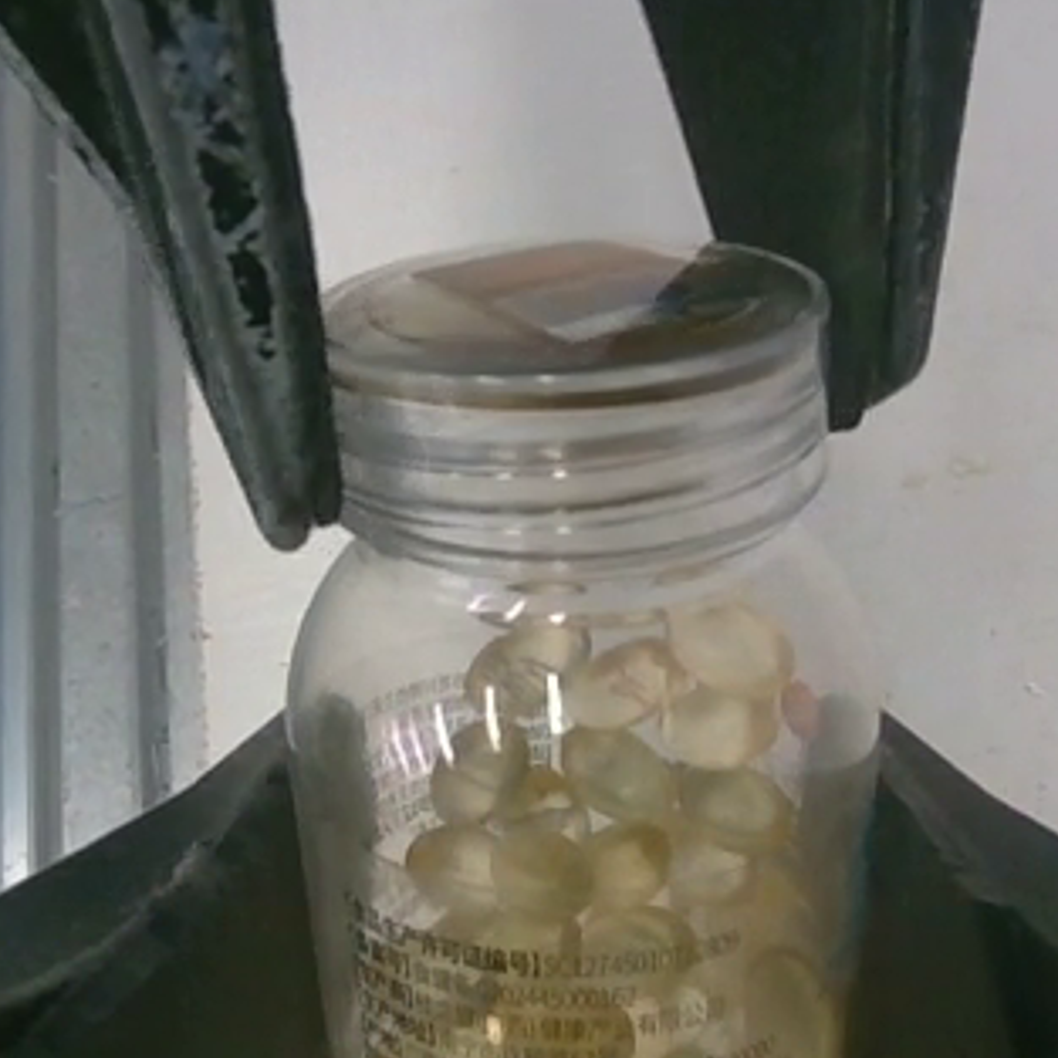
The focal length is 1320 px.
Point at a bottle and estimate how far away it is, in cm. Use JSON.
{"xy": [583, 704], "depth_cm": 9.1}
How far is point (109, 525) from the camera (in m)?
0.363
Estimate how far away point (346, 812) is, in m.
0.101
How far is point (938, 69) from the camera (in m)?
0.094
